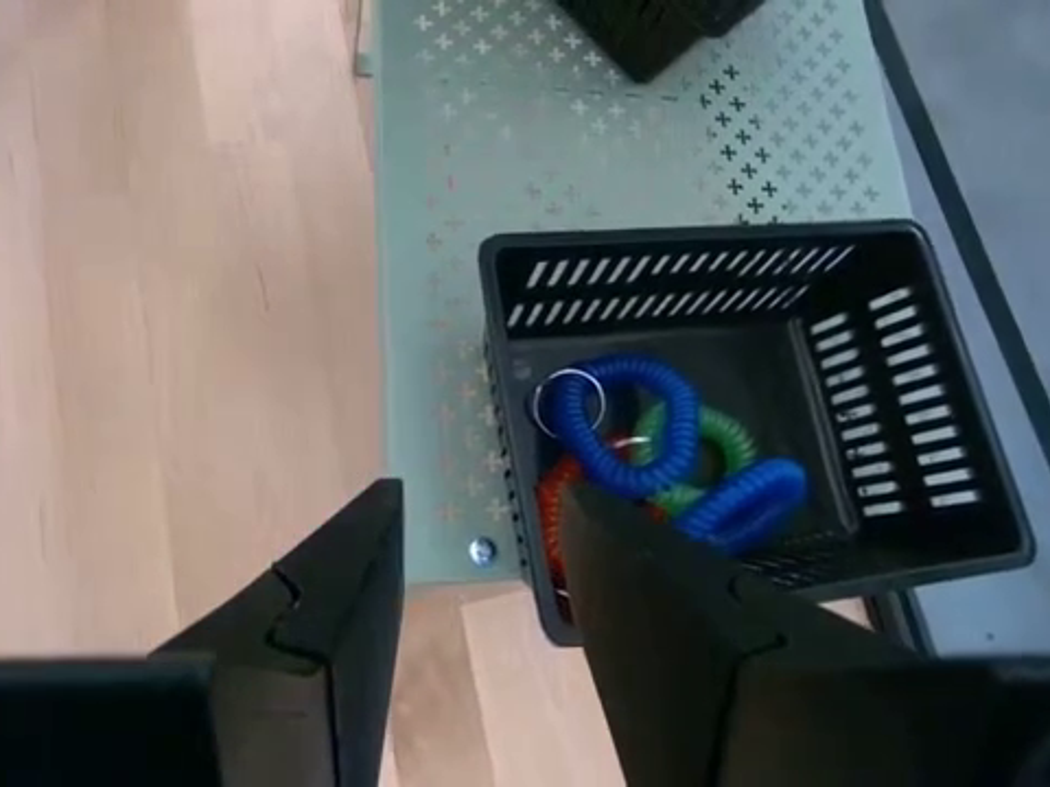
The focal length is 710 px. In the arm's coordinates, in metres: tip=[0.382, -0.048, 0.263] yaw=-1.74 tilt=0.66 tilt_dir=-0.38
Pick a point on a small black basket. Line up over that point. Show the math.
Small black basket: at (652, 36)
Where the gripper would land: (360, 574)
Gap right in the image ≈ 0.098 m
Gap up in the image ≈ 0.201 m
Image right, in the arm's axes = (cos(yaw), sin(yaw)) = (cos(-1.74), sin(-1.74)) = (-0.168, -0.986)
Image up, in the arm's axes = (-sin(yaw), cos(yaw)) = (0.986, -0.168)
Move = gap right * image right + gap up * image up = 0.098 * (-0.168, -0.986) + 0.201 * (0.986, -0.168) = (0.182, -0.130) m
Goal = tip + move = (0.382, -0.048) + (0.182, -0.130) = (0.564, -0.178) m
Distance to move = sqrt(0.182^2 + (-0.130)^2) = 0.224 m
Lined up to begin with (within 0.02 m)? 0.224 >= 0.02, so no
